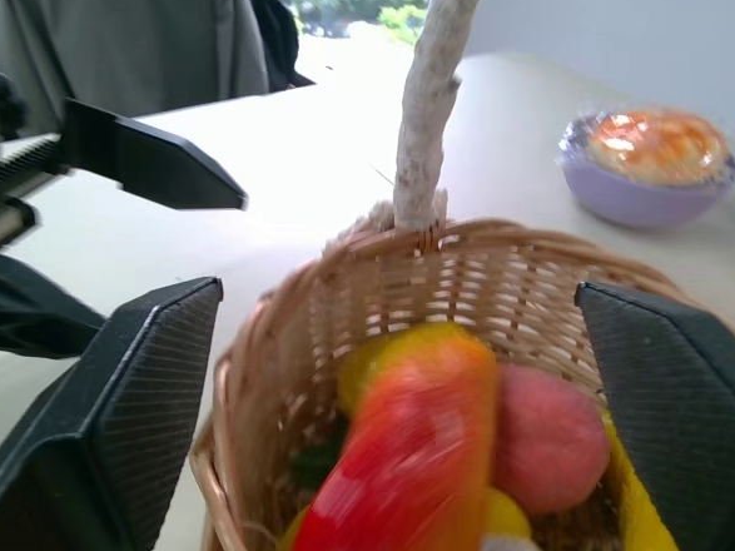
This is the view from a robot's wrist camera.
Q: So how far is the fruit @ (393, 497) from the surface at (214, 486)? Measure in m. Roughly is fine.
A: about 0.05 m
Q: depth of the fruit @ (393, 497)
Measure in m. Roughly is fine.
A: about 0.14 m
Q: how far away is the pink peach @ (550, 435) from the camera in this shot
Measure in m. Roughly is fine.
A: about 0.18 m
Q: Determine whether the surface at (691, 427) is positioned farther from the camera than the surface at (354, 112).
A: no
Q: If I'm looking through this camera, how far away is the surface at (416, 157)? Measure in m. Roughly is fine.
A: about 0.18 m
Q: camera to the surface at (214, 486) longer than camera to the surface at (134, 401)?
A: yes
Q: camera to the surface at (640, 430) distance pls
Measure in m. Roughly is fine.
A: about 0.08 m
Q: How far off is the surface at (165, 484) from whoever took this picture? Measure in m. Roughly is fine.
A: about 0.07 m
